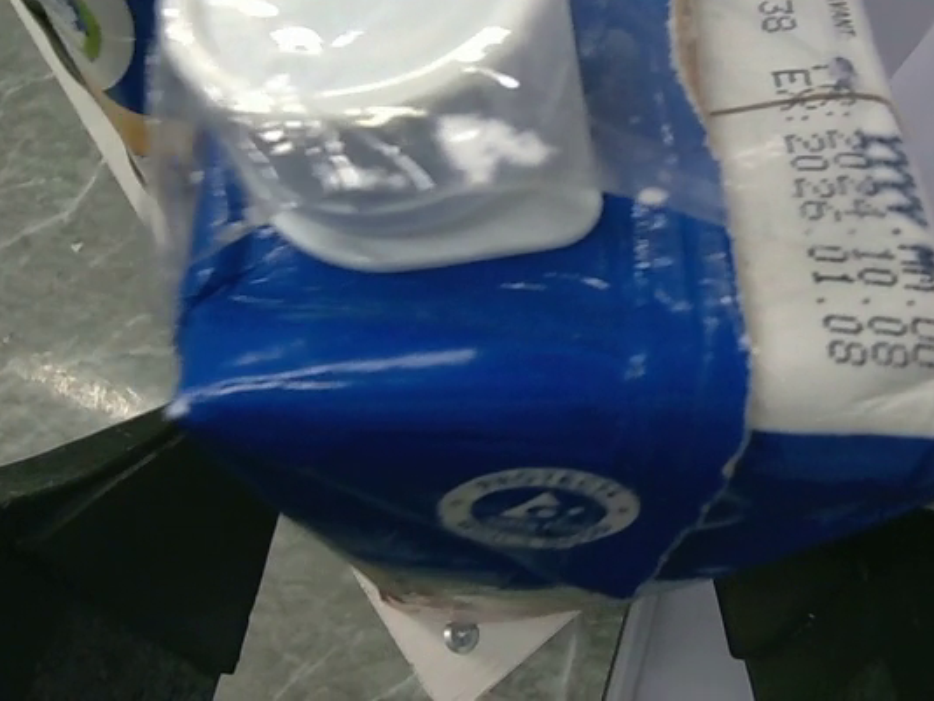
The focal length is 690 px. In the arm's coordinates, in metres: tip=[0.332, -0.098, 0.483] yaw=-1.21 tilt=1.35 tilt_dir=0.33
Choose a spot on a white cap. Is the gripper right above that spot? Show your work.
White cap: pixel (369, 32)
Where the gripper would land: (488, 363)
Offset right in the image ≈ -0.016 m
Offset up in the image ≈ -0.009 m (measured parallel to the ground, though from here the point appears above the landing spot)
Image right, in the arm's axes = (cos(yaw), sin(yaw)) = (cos(-1.21), sin(-1.21)) = (0.353, -0.936)
Image up, in the arm's axes = (-sin(yaw), cos(yaw)) = (0.936, 0.353)
Move = offset right · image right + offset up · image up = -0.016 · (0.353, -0.936) + (-0.009) · (0.936, 0.353) = (-0.014, 0.012) m
Goal = tip + move = (0.332, -0.098) + (-0.014, 0.012) = (0.318, -0.086) m
Distance to move = √((-0.014)² + 0.012²) = 0.018 m
Lined up (within 0.02 m)? 0.018 < 0.02, so yes
